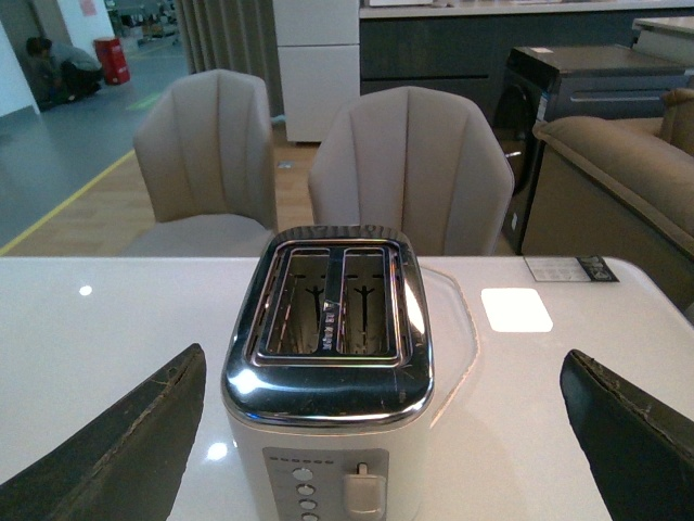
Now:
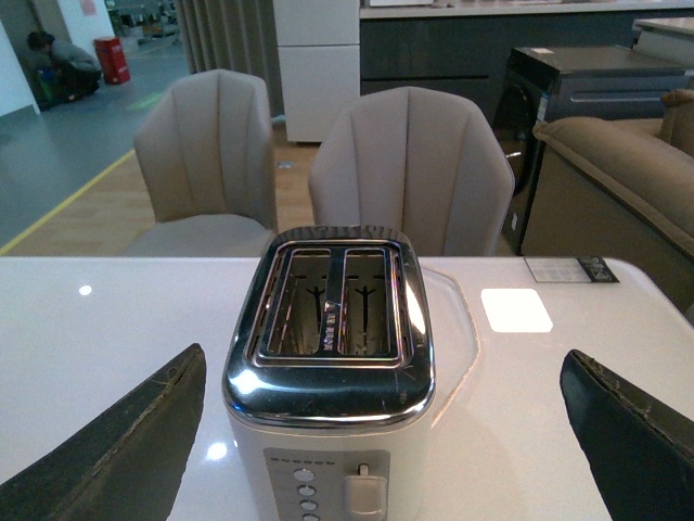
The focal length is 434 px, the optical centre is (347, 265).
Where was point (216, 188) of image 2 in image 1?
[216, 188]
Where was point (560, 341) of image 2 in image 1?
[560, 340]
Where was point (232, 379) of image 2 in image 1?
[231, 378]
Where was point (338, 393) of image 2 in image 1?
[337, 392]
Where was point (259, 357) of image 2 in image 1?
[258, 356]
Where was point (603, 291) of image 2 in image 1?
[603, 290]
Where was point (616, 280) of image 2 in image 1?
[616, 279]
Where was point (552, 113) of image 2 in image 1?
[552, 112]
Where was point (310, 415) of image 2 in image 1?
[309, 414]
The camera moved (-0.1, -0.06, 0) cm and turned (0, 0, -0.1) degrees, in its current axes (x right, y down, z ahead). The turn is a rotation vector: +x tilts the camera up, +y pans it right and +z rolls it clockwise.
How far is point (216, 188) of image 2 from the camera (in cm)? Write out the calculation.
Match in image 1: (216, 188)
Lens distortion: small
Without the rotation = (216, 188) rotated by (0, 0, 0.1) degrees = (216, 188)
Disparity in x = 216 − 216 = 0 px, too small to triangulate
Depth by eye ≈ 144.9 cm
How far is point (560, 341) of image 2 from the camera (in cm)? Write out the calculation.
Match in image 1: (560, 340)
Lens distortion: small
Without the rotation = (560, 340) rotated by (0, 0, 0.1) degrees = (560, 340)
Disparity in y = 340 − 341 = -1 px, too small to triangulate
Depth by eye ≈ 58.7 cm
